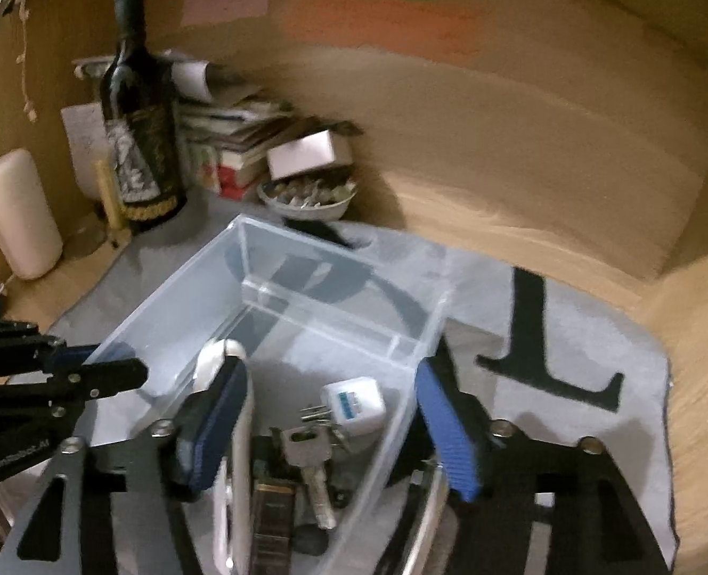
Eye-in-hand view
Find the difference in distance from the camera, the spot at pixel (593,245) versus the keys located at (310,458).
0.160 m

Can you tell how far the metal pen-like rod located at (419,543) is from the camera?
0.142 m

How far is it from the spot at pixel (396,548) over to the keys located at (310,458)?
0.080 m

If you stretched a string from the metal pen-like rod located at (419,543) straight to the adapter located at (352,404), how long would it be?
0.095 m

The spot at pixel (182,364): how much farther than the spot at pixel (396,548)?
0.068 m

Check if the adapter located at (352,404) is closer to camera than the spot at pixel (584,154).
Yes

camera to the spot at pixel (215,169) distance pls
0.314 m

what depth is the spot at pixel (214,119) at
0.276 m

